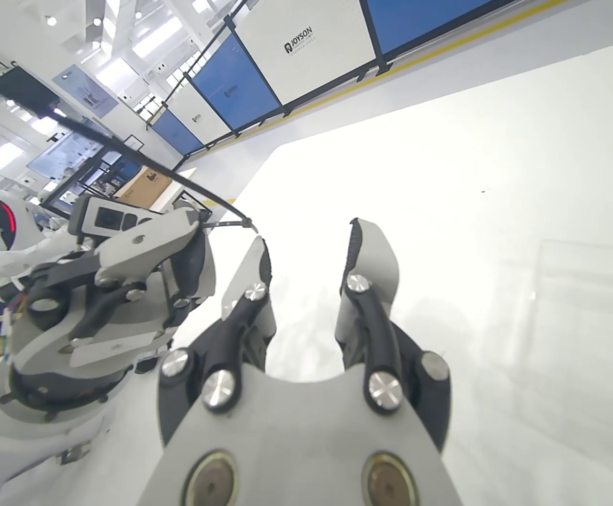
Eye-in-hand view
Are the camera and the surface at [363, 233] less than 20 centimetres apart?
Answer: yes
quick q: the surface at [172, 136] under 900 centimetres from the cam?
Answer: yes
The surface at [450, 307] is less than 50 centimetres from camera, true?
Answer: yes
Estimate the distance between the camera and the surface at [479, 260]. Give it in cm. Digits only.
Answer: 20.5
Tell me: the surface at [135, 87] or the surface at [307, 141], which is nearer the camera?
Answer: surface at [307, 141]
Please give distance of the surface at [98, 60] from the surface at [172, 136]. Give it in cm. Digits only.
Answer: 160.0
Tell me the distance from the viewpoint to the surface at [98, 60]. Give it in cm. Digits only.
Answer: 369.2
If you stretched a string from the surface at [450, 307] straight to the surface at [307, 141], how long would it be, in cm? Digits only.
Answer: 51.7
